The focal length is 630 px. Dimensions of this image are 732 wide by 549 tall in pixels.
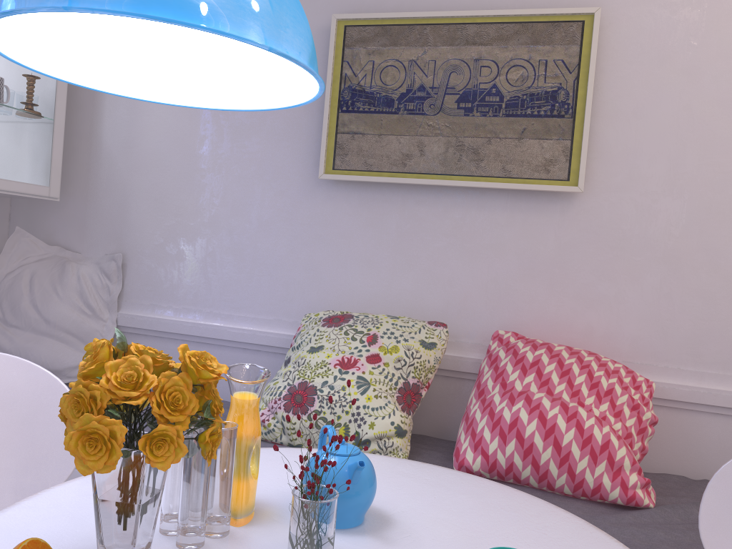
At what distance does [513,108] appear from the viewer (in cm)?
224

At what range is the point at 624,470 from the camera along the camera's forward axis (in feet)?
5.75

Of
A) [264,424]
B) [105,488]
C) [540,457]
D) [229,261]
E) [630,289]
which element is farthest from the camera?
[229,261]

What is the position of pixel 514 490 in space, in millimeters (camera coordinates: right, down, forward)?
(328, 478, 1400)

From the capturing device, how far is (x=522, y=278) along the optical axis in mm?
2292

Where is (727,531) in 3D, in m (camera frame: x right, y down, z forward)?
(0.72, 0.51, 1.27)

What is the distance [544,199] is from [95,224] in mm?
1918

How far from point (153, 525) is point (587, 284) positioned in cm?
172

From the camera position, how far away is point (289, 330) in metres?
2.54

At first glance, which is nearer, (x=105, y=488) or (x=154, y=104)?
(x=105, y=488)

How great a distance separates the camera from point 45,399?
1395 mm

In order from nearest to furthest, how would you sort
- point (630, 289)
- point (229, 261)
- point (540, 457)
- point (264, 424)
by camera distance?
point (540, 457)
point (264, 424)
point (630, 289)
point (229, 261)

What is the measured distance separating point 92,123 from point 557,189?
6.60ft

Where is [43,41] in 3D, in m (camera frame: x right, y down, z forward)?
(-0.60, -0.44, 1.19)

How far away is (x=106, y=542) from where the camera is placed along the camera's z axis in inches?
35.6

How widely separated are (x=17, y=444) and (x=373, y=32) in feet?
5.92

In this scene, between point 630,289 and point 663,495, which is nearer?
point 663,495

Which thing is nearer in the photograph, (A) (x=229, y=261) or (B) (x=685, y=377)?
(B) (x=685, y=377)

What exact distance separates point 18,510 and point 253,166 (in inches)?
68.0

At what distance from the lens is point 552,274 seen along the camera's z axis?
2.26 metres

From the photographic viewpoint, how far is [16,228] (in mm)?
2725

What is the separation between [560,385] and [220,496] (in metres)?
1.21

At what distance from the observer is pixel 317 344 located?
2.16 m
